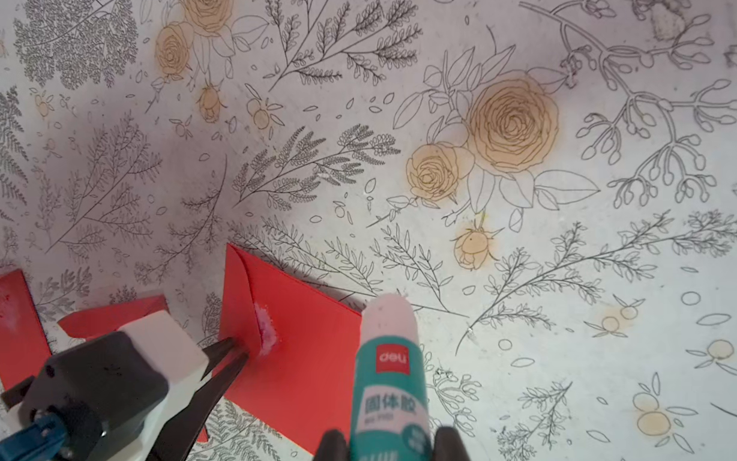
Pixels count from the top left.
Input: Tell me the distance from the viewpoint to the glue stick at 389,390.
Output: about 9.4 cm
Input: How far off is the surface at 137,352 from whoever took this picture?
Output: about 15.2 cm
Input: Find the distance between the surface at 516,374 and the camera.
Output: about 20.2 cm
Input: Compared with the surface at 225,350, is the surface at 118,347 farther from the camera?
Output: no
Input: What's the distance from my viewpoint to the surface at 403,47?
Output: about 19.2 cm
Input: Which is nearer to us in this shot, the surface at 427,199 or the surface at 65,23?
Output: the surface at 427,199
